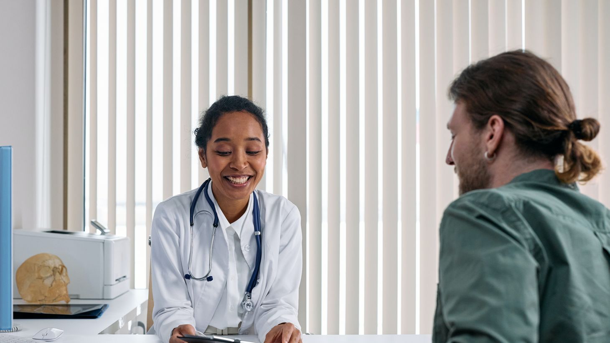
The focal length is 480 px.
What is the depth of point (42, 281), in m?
2.072
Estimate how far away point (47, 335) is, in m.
1.402
